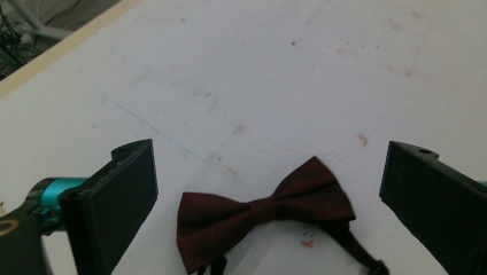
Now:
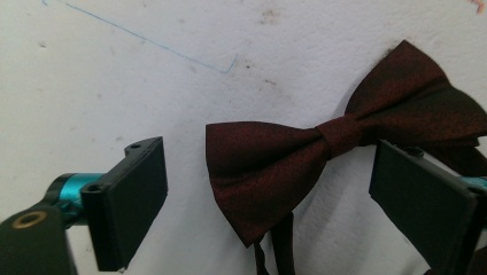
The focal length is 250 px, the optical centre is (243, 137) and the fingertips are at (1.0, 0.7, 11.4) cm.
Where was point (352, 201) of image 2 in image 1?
[271, 260]
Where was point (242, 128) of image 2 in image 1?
[204, 197]
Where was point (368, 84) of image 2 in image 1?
[286, 179]
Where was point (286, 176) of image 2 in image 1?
[223, 231]
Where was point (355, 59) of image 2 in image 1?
[288, 163]
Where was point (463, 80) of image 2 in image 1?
[352, 186]
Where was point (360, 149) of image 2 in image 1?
[280, 222]
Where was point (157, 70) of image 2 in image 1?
[162, 153]
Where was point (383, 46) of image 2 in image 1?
[306, 158]
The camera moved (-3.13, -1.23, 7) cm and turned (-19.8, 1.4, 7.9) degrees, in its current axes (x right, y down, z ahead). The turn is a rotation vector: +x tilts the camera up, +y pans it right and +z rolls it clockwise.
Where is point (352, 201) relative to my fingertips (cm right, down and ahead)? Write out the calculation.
Same point in image 1: (271, 260)
Lens distortion: small
Without the rotation = (271, 260) rotated by (19.8, -1.4, -7.9) degrees = (272, 161)
Shift in x = 272 - 352 = -80 px
Pixels from centre = 272 - 243 = 29 px
Depth = (focal length · move right - pixels from centre · move ahead) / shift = (250 · (-3.13) - 29 · 7) / (-80) = (-782.5 - 203) / (-80) = -985.5 / (-80) = 12.3 cm
Right of the camera = (x - centre x) · depth / focal length = (352 - 243) · 12.3 / 250 = 5.4 cm
Down from the camera = (y - centre y) · depth / focal length = (201 - 137) · 12.3 / 250 = 3.1 cm
Offset = (right, down, depth) - fingertips = (5.4, 3.1, 12.3) - (1.0, 0.7, 11.4) = (4.4, 2.4, 0.9) cm
Between the fingers? no
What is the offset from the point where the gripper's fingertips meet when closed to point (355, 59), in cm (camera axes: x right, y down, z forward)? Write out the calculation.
Same point in image 1: (288, 163)
Lens distortion: small
Without the rotation = (288, 163) rotated by (19.8, -1.4, -7.9) degrees = (280, 69)
Shift in x = 280 - 355 = -75 px
Pixels from centre = 280 - 243 = 37 px
Depth = (focal length · move right - pixels from centre · move ahead) / shift = (250 · (-3.13) - 37 · 7) / (-75) = (-782.5 - 259) / (-75) = -1041.5 / (-75) = 13.9 cm
Right of the camera = (x - centre x) · depth / focal length = (355 - 243) · 13.9 / 250 = 6.2 cm
Down from the camera = (y - centre y) · depth / focal length = (59 - 137) · 13.9 / 250 = -4.3 cm
Offset = (right, down, depth) - fingertips = (6.2, -4.3, 13.9) - (1.0, 0.7, 11.4) = (5.2, -5.0, 2.5) cm
Between the fingers? no
